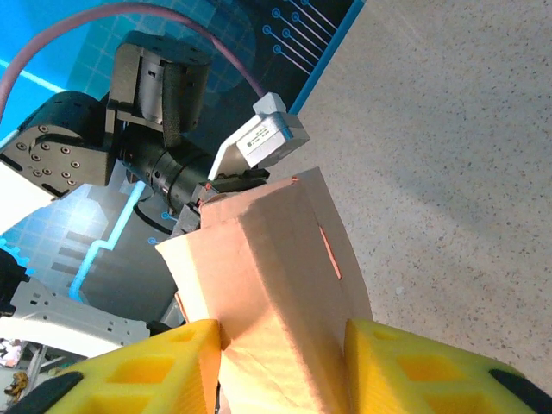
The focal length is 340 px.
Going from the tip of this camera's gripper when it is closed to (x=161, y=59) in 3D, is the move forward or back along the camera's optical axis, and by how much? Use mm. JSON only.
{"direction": "forward", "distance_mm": 148}

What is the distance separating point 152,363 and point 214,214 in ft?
0.140

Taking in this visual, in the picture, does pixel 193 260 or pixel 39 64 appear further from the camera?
pixel 39 64

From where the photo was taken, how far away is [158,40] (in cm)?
26.5

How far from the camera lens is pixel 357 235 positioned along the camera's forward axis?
0.444m

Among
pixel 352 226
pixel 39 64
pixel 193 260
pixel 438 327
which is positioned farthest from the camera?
pixel 39 64

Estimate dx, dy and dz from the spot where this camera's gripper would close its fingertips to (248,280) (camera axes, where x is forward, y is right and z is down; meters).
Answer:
(-0.007, -0.009, -0.017)

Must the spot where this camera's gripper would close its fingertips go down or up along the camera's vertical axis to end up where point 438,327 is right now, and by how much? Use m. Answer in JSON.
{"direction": "down", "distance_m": 0.075}

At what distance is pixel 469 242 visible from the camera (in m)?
0.321

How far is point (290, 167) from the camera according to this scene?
66.1 cm

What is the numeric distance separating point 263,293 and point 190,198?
20.5 cm

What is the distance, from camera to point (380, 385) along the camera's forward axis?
2.47 inches

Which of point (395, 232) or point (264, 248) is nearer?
point (264, 248)

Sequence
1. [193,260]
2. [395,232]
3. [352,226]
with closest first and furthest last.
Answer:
[193,260], [395,232], [352,226]

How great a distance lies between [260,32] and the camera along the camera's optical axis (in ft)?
2.272

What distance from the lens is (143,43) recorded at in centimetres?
24.8

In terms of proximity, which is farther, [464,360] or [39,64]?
[39,64]

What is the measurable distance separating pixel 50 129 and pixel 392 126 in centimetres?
40.2

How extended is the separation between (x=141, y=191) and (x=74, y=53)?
0.288 metres

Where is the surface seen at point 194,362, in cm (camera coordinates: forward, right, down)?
(6.8, -1.7, 3.1)

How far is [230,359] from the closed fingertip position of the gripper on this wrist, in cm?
1.6

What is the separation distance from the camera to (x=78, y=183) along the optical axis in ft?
0.918

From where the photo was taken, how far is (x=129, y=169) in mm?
306

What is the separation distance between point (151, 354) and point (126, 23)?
2.301ft

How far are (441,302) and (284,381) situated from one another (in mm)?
285

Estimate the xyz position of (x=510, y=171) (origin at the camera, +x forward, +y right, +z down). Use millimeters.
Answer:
(315, 220, -37)

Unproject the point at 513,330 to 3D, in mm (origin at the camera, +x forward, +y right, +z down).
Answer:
(266, 188, 96)
